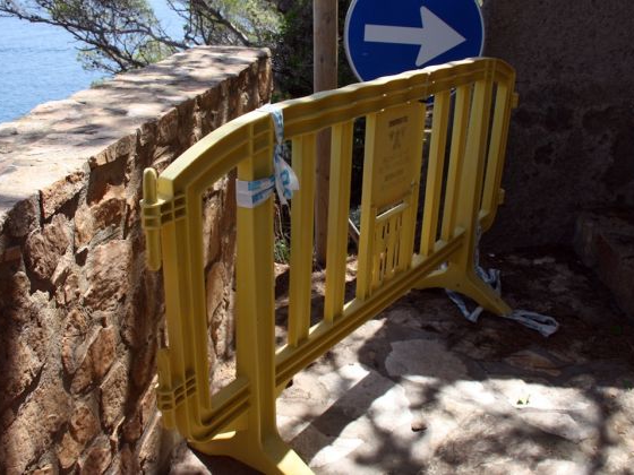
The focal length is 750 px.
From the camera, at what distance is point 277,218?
498 centimetres

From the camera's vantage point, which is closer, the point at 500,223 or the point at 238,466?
the point at 238,466

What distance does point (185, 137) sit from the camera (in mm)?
2510

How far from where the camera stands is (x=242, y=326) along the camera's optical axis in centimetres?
226

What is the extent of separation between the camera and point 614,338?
144 inches

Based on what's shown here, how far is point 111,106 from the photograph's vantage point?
2406 mm

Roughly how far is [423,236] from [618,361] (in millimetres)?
1079

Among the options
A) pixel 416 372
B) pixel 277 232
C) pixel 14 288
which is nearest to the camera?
pixel 14 288

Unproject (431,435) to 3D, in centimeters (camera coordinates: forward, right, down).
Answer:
(288, 44, 76)

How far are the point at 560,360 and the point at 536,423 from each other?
0.59 meters

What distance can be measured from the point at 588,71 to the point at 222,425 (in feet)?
10.2

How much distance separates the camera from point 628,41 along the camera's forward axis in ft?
13.8

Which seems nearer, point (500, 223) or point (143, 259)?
point (143, 259)

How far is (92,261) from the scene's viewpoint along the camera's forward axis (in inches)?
75.0

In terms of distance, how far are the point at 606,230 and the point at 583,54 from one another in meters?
0.99

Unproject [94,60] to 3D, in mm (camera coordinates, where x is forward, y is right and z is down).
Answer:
(9888, -2927, -2331)

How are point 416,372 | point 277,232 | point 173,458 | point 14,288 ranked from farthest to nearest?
point 277,232, point 416,372, point 173,458, point 14,288

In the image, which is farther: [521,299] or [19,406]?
[521,299]

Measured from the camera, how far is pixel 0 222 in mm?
1464

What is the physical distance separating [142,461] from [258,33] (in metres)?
7.00

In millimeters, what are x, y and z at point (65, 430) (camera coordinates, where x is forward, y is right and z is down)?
(1864, -625, 479)

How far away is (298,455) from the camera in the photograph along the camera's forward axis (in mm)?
2675

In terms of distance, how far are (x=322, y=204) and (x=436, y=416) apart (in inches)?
59.5
